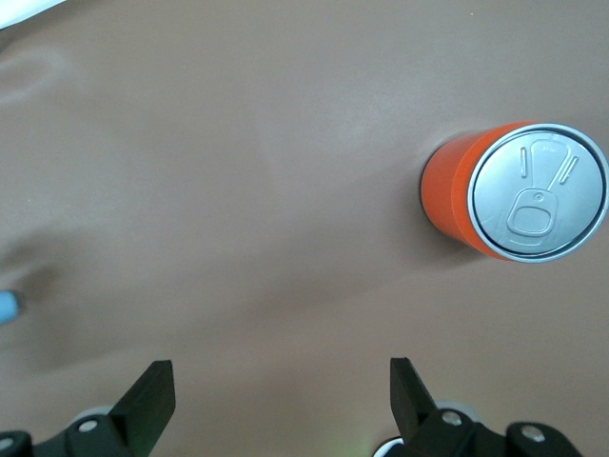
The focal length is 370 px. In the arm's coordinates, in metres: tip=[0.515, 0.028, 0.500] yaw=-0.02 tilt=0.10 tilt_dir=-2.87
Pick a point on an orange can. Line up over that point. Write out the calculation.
Orange can: at (517, 189)
Going straight down, the gripper lands at: (325, 222)
Offset right in the image ≈ 0.234 m
Offset up in the image ≈ 0.065 m
Image right, in the arm's axes = (cos(yaw), sin(yaw)) = (cos(-0.02), sin(-0.02)) = (1.000, -0.020)
Image up, in the arm's axes = (-sin(yaw), cos(yaw)) = (0.020, 1.000)
Move = offset right * image right + offset up * image up = 0.234 * (1.000, -0.020) + 0.065 * (0.020, 1.000) = (0.235, 0.060) m
Target = tip + move = (0.515, 0.028) + (0.235, 0.060) = (0.750, 0.088) m
Distance to move = sqrt(0.235^2 + 0.060^2) = 0.243 m
Already lined up (within 0.02 m)? 0.243 >= 0.02, so no
